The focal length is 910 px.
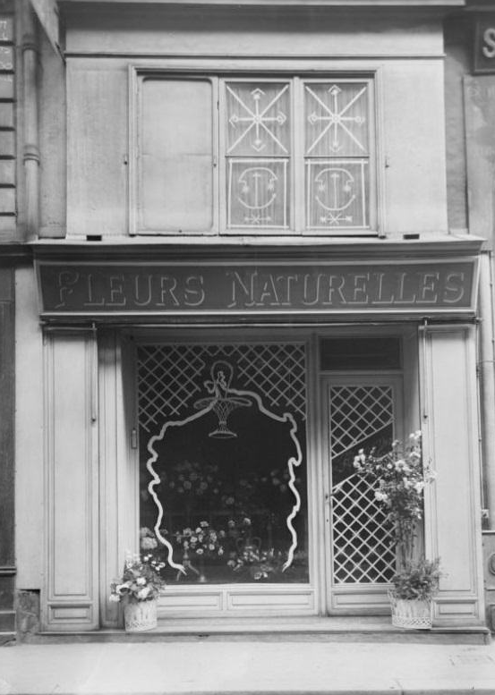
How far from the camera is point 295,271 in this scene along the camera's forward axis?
28.8 feet

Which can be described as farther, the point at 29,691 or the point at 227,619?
the point at 227,619

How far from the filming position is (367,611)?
360 inches

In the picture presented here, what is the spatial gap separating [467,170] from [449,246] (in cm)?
97

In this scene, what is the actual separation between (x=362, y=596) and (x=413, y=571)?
2.76 feet

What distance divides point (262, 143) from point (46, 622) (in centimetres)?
509

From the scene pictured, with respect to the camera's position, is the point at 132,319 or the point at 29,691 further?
the point at 132,319

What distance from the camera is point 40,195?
900 centimetres

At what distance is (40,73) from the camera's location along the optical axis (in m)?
9.00

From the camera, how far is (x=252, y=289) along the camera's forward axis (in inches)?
347

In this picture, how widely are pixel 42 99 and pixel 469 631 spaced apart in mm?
6580

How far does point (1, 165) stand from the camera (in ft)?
29.4

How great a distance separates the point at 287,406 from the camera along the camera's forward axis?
9.39 m

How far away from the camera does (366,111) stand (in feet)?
30.0

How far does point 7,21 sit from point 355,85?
3496 mm

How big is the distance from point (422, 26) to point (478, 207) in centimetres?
189

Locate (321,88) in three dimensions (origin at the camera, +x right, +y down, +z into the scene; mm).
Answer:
(745, -2604, 9155)

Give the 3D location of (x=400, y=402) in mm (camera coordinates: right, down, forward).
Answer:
(1575, 562, 9407)

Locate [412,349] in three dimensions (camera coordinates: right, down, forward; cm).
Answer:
(166, 2, 919)

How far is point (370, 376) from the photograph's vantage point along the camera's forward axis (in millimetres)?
9437

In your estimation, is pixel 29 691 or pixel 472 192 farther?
pixel 472 192
